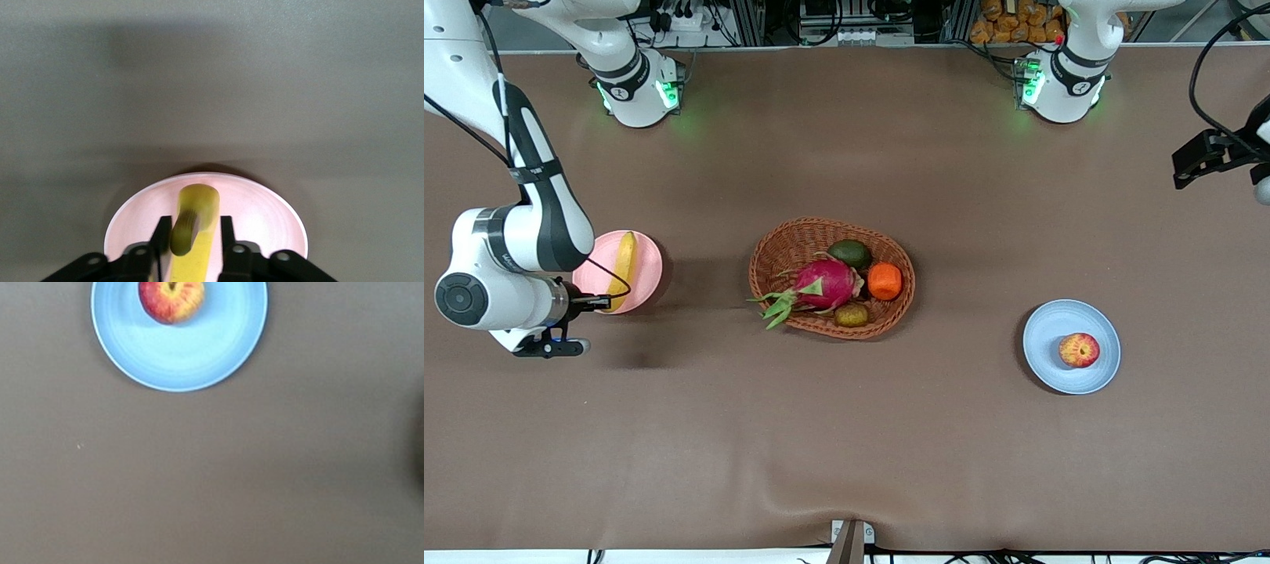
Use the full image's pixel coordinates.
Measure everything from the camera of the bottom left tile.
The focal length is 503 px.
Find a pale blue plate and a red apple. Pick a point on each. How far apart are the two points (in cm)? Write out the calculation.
Pale blue plate: pixel (208, 357), depth: about 59.2 cm
Red apple: pixel (171, 291), depth: about 52.6 cm
Offset across the image: about 7.5 cm
Depth offset = 59.2 - 52.6 = 6.6 cm
Distance = sqrt(offset across the image^2 + depth offset^2) = sqrt(7.5^2 + 6.6^2) = 10.0 cm
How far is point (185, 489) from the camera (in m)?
0.646
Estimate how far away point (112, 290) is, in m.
0.583
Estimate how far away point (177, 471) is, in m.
0.641
